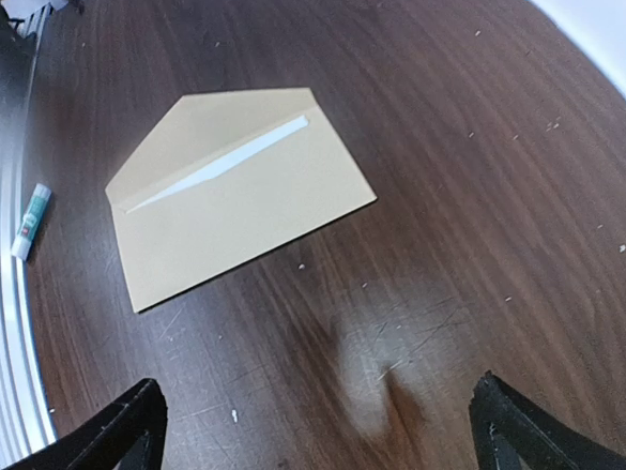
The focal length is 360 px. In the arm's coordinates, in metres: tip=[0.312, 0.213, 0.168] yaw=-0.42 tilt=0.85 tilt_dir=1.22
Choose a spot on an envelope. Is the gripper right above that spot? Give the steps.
Envelope: at (255, 218)
Where the gripper would land: (337, 384)
Gap right in the picture: about -0.062 m
Gap up in the picture: about 0.128 m
Picture right, in the arm's axes = (cos(yaw), sin(yaw)) = (cos(-0.42), sin(-0.42)) = (0.913, -0.408)
Picture up, in the arm's axes = (-sin(yaw), cos(yaw)) = (0.408, 0.913)
Move = gap right * picture right + gap up * picture up = -0.062 * (0.913, -0.408) + 0.128 * (0.408, 0.913) = (-0.004, 0.142) m
Target = tip + move = (0.312, 0.213) + (-0.004, 0.142) = (0.308, 0.355) m
Length of the move = sqrt((-0.004)^2 + 0.142^2) = 0.142 m
Lined up (within 0.02 m)? 0.142 >= 0.02, so no
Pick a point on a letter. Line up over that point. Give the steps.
Letter: at (223, 166)
Where the gripper would land: (337, 384)
Gap right in the picture: about -0.094 m
Gap up in the picture: about 0.179 m
Picture right, in the arm's axes = (cos(yaw), sin(yaw)) = (cos(-0.42), sin(-0.42)) = (0.913, -0.408)
Picture up, in the arm's axes = (-sin(yaw), cos(yaw)) = (0.408, 0.913)
Move = gap right * picture right + gap up * picture up = -0.094 * (0.913, -0.408) + 0.179 * (0.408, 0.913) = (-0.013, 0.202) m
Target = tip + move = (0.312, 0.213) + (-0.013, 0.202) = (0.299, 0.415) m
Length of the move = sqrt((-0.013)^2 + 0.202^2) = 0.202 m
Lined up already (within 0.02 m)? 0.202 >= 0.02, so no
